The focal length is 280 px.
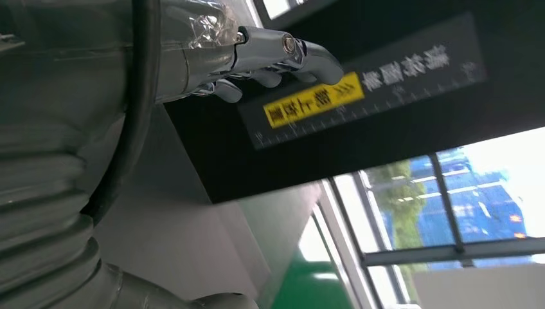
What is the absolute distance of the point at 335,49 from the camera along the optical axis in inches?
8.76

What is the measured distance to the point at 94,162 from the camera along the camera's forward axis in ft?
0.755

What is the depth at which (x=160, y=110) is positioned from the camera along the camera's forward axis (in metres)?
0.307
